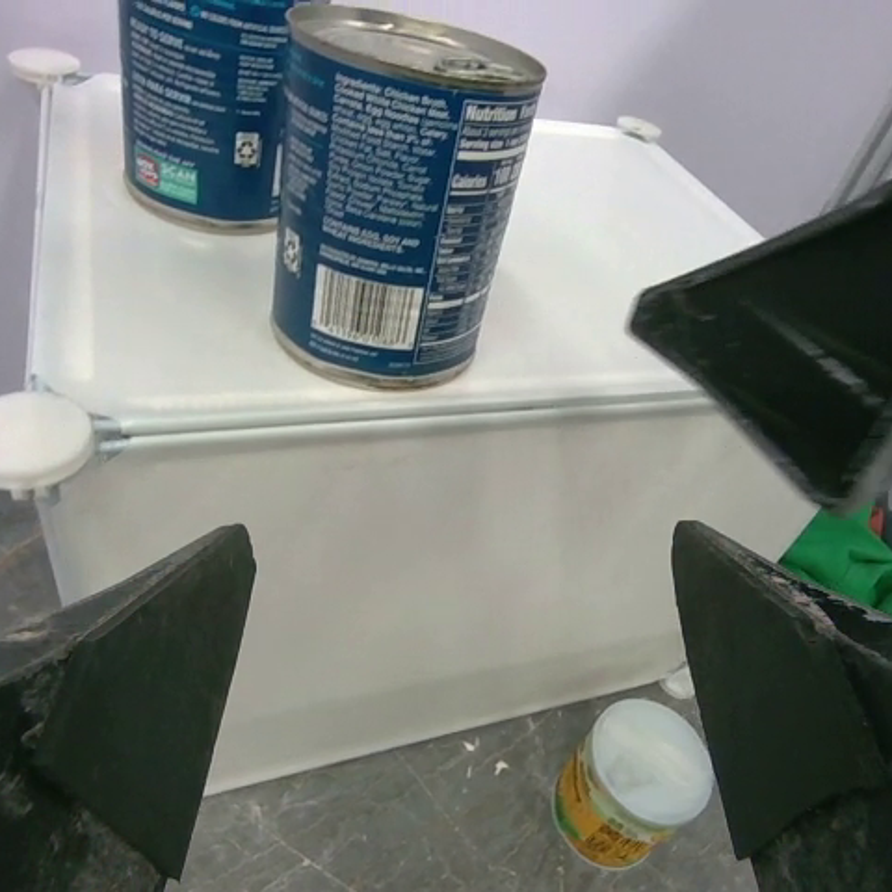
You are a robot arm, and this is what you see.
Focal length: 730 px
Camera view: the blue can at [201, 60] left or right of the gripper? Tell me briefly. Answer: For the blue can at [201, 60], it's left.
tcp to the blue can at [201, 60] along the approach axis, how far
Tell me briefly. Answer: Still 8.5 inches.
